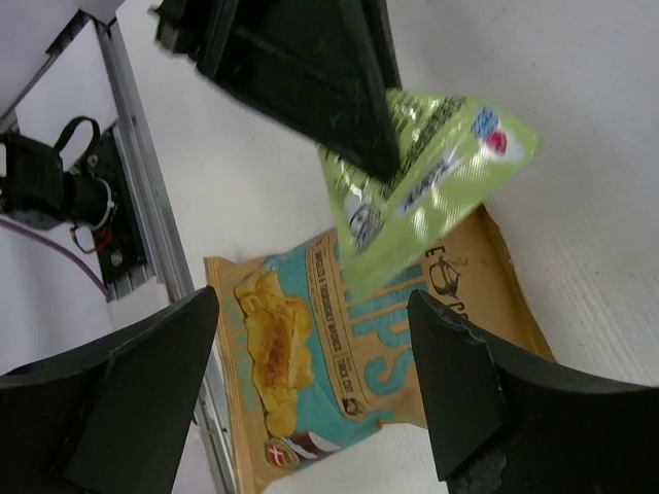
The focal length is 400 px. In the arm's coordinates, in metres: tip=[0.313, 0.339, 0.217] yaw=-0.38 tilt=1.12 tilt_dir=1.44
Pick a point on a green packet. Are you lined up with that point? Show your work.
Green packet: pixel (463, 146)
Where the gripper would land if it went straight down: (399, 308)
Error right in the picture ≈ 0.054 m
Error up in the picture ≈ 0.054 m
Picture right, in the arm's axes = (cos(yaw), sin(yaw)) = (cos(-0.38), sin(-0.38)) = (0.929, -0.371)
Picture up, in the arm's axes = (-sin(yaw), cos(yaw)) = (0.371, 0.929)
Move = error right * picture right + error up * picture up = 0.054 * (0.929, -0.371) + 0.054 * (0.371, 0.929) = (0.070, 0.030) m
New position = tip + move = (0.313, 0.339) + (0.070, 0.030) = (0.383, 0.369) m
Length of the move = sqrt(0.070^2 + 0.030^2) = 0.076 m
Lined up (within 0.02 m)? 0.076 >= 0.02, so no
